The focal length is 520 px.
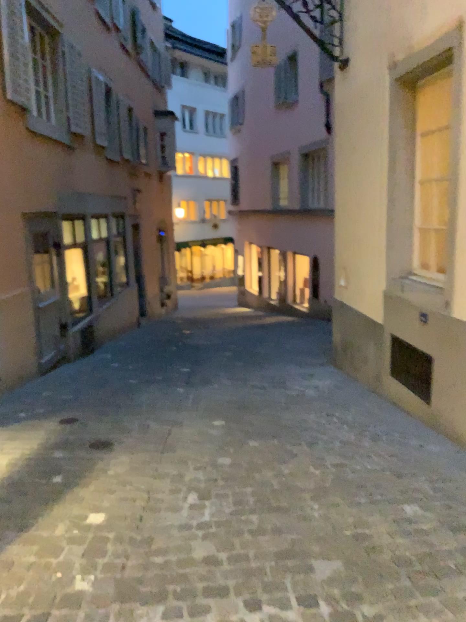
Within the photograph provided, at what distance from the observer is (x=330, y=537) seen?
2459mm

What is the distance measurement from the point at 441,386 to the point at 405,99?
251 centimetres

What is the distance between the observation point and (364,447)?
3609 millimetres

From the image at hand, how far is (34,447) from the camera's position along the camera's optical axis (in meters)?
3.84

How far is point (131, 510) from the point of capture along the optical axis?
110 inches

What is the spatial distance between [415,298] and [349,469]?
1.57 meters

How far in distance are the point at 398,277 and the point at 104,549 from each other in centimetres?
339

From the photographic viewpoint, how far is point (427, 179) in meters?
4.38

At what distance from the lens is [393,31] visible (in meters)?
4.42

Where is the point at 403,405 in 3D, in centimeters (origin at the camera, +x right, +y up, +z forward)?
(147, -87, 444)

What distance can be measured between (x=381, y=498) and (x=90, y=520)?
1.56m

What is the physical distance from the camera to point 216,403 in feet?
16.4

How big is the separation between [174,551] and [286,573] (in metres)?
0.54

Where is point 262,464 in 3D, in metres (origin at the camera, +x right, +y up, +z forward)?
(0.20, -1.05, 3.39)

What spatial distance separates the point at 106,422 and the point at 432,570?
9.80ft

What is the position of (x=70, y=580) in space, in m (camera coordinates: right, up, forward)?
(-0.68, -1.16, 2.18)

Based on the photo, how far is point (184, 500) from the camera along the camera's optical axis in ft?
9.54

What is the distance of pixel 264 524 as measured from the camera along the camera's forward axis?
261cm
